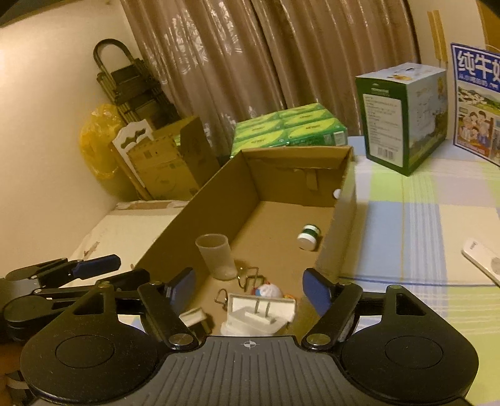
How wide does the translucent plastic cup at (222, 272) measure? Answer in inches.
1.6
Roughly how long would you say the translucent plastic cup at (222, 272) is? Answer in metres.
0.078
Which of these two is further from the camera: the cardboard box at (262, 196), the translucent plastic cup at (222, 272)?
cardboard box
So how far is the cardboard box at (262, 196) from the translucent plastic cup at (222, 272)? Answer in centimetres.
20.0
